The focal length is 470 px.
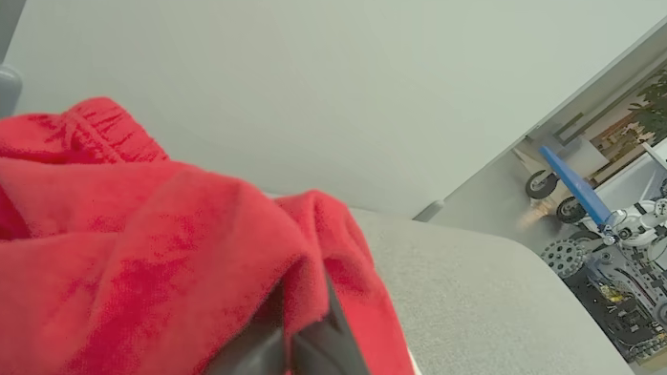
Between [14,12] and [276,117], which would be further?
[276,117]

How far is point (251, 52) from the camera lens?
0.537 metres

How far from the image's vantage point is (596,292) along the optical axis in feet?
6.566

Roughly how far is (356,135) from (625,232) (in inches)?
65.45

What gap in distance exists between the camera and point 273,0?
1.643 ft

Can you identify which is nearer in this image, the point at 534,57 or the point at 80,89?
the point at 80,89

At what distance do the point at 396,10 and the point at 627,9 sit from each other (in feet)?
1.497

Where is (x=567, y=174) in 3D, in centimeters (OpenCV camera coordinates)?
(119.6, -6.3, 258.8)

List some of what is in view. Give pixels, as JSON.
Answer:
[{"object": "red clothing", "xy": [70, 289]}]

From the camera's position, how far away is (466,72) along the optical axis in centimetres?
74.0

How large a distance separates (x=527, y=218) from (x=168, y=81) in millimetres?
2370

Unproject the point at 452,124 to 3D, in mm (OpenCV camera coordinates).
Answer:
(199, -106, 838)

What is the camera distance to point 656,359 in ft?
7.174

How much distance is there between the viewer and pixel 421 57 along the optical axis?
2.203ft

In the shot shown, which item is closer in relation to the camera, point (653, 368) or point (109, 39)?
point (109, 39)

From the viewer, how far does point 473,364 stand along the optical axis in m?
0.373

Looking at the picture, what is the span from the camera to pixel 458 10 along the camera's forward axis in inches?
24.88

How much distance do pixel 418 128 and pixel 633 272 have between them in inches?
64.79
